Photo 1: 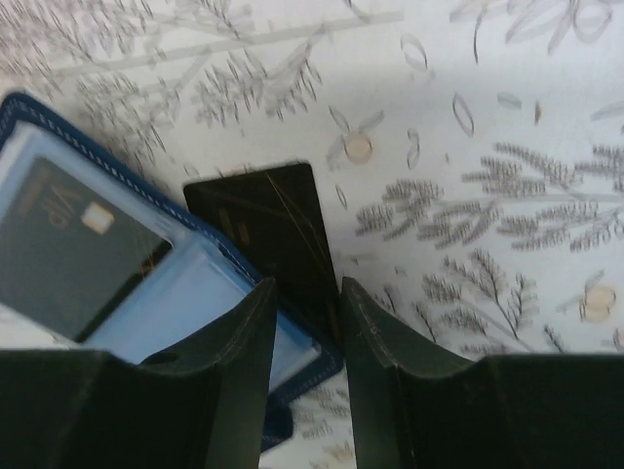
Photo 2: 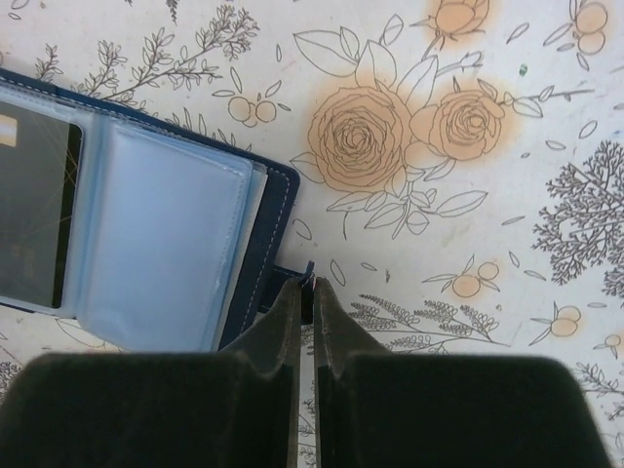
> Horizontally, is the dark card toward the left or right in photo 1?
Left
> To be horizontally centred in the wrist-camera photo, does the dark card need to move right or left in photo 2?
Right
